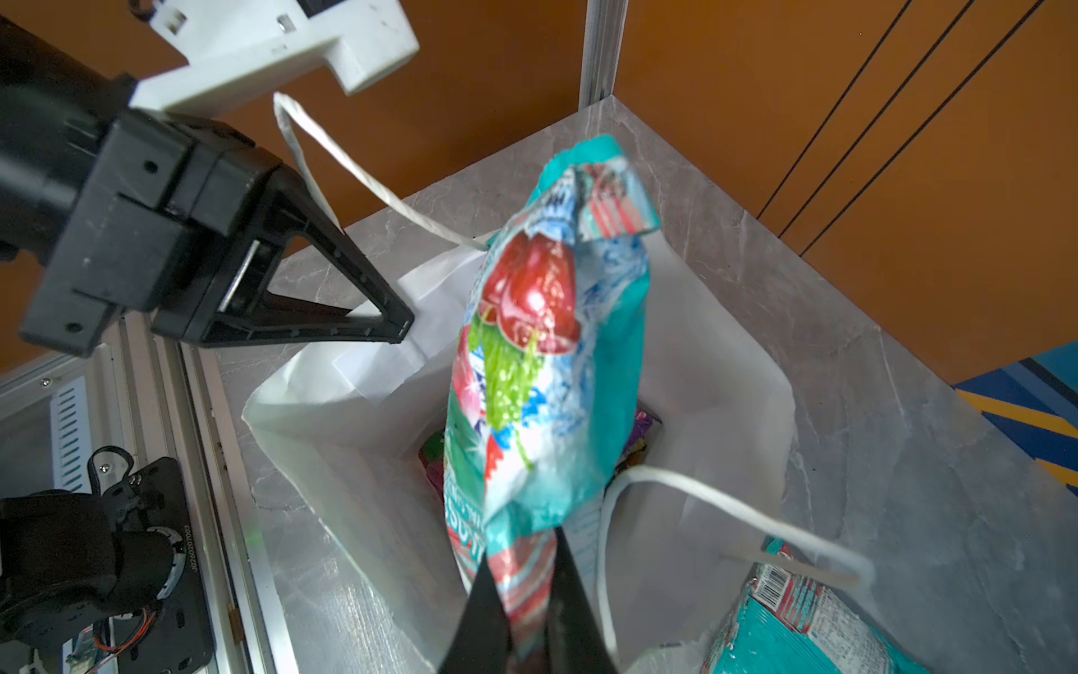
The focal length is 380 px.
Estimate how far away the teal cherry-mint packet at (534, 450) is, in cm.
7.2
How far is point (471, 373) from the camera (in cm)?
8.4
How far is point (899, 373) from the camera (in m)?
0.432
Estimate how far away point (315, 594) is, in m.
0.359
